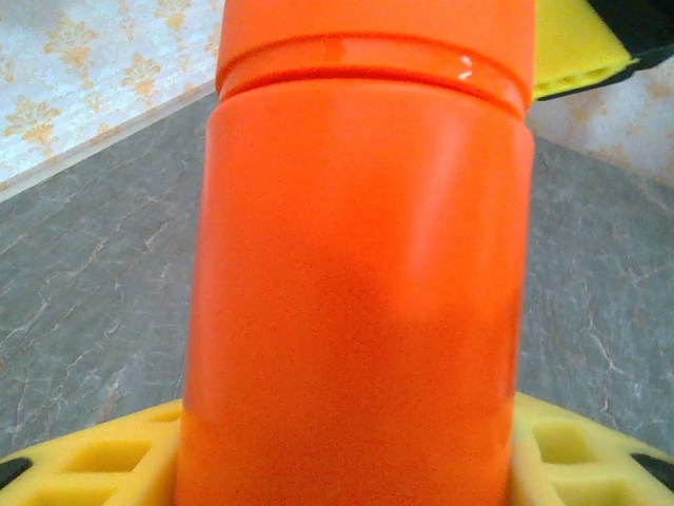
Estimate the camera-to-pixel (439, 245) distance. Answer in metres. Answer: 0.050 m
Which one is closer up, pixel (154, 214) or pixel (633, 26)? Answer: Pixel (633, 26)
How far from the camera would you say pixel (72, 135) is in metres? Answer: 0.481 m
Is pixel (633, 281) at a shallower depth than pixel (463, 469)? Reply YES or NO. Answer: NO
